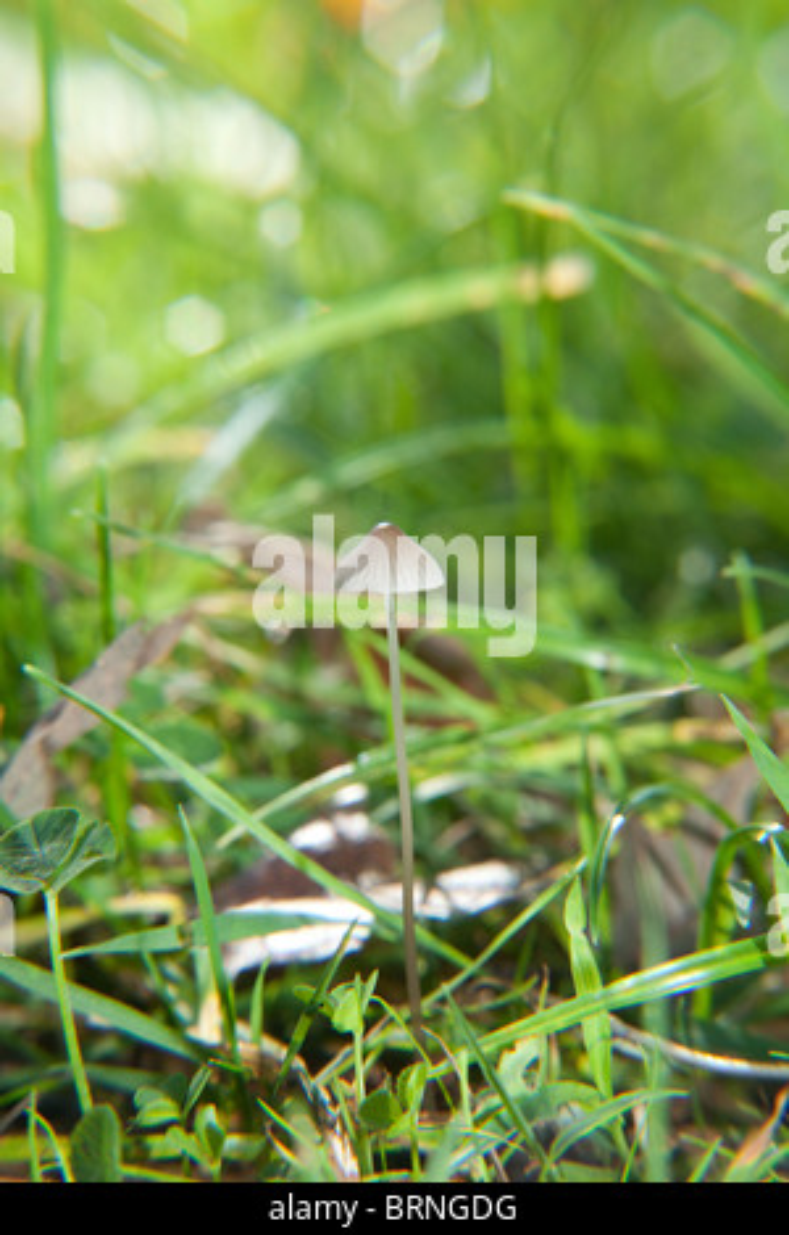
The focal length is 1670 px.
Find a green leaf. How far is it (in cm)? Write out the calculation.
Pixel: (587, 986)
Edges: (572, 886), (606, 1097)
Span in pixels = sqrt((606 - 572)**2 + (1097 - 886)**2) = 214 px
True span ~ 2.7 cm
Distance = focal length * true span / span in pixels = 1670 * 2.7 / 214 = 21.1 cm
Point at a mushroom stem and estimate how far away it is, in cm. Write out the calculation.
Pixel: (403, 818)
Edges: (393, 592), (419, 1033)
Span in pixels = sqrt((419 - 393)**2 + (1033 - 592)**2) = 442 px
True span ~ 5.6 cm
Distance = focal length * true span / span in pixels = 1670 * 5.6 / 442 = 21.2 cm
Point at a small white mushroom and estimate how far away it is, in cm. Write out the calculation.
Pixel: (390, 582)
Edges: (385, 524), (416, 1033)
Span in pixels = sqrt((416 - 385)**2 + (1033 - 524)**2) = 510 px
True span ~ 6.2 cm
Distance = focal length * true span / span in pixels = 1670 * 6.2 / 510 = 20.3 cm
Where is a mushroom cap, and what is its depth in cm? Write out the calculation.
Pixel: (387, 563)
Edges: (340, 561), (443, 571)
Span in pixels = sqrt((443 - 340)**2 + (571 - 561)**2) = 103 px
True span ~ 1.3 cm
Distance = focal length * true span / span in pixels = 1670 * 1.3 / 103 = 21.1 cm
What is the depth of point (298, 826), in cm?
26.5
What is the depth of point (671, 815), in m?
0.267
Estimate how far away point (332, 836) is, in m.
0.261
